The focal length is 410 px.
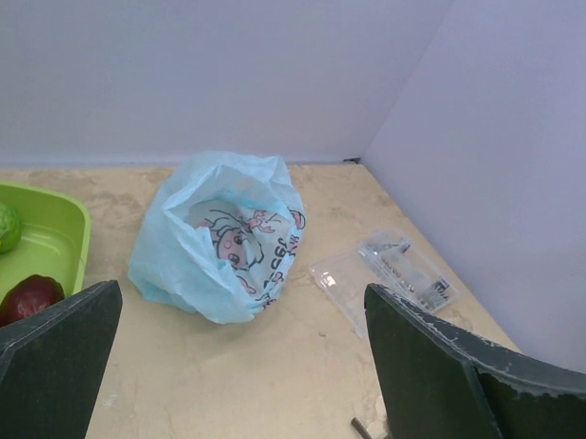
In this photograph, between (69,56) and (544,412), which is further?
(69,56)

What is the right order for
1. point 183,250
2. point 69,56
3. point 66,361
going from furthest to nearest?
point 69,56, point 183,250, point 66,361

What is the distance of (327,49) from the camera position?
0.874m

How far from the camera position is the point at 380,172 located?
1.164m

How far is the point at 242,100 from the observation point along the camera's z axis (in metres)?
0.866

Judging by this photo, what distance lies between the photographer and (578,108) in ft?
2.547

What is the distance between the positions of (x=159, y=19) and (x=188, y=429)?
629 mm

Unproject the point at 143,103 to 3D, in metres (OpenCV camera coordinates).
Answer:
(-0.286, -0.221, 0.760)

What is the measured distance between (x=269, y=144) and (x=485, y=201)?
50.6cm

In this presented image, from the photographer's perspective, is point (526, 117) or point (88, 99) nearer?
point (88, 99)

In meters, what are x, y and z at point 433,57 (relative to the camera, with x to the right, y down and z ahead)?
(0.334, -0.389, 1.009)

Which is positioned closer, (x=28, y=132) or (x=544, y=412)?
(x=544, y=412)

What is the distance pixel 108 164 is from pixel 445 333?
0.822m

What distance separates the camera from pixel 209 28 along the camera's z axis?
2.355 ft

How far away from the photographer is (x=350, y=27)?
86.2cm

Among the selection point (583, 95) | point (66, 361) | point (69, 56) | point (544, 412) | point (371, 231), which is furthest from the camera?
point (371, 231)

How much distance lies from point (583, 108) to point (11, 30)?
3.155ft

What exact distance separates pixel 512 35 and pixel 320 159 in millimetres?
505

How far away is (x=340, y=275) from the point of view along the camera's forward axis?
821mm

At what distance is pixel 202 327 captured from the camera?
62.2 cm

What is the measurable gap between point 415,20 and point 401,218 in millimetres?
459

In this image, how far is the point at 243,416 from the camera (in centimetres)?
54.9

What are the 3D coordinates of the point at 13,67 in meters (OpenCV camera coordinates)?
(-0.440, -0.240, 0.609)
